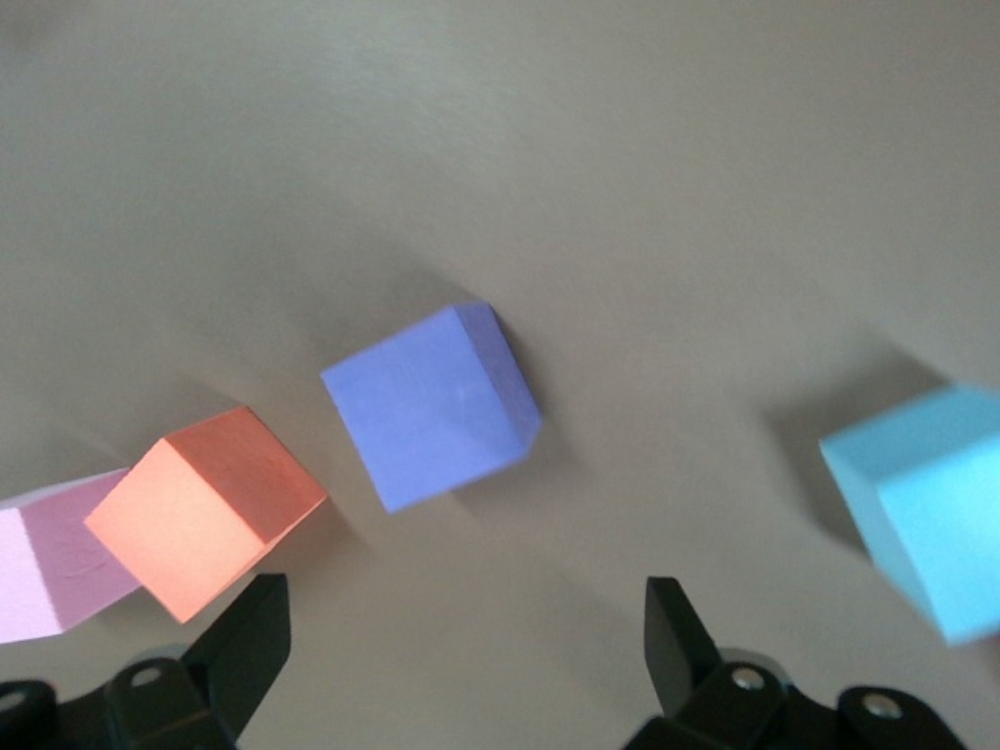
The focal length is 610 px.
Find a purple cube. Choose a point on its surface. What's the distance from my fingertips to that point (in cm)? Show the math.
Where the fingertips would meet: pixel (466, 610), depth ~ 16.4 cm
Purple cube: pixel (435, 407), depth ~ 22.5 cm
Forward = object depth - fingertip depth = 22.5 - 16.4 = 6.1 cm
Right of the fingertips ~ -1.6 cm
Down from the fingertips ~ -5.3 cm
Total distance = sqrt(forward**2 + right**2 + down**2) = sqrt(6.1**2 + (-1.6)**2 + (-5.3)**2) = 8.2 cm
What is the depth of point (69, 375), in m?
0.318
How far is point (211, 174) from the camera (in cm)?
28.6
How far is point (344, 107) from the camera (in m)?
0.270
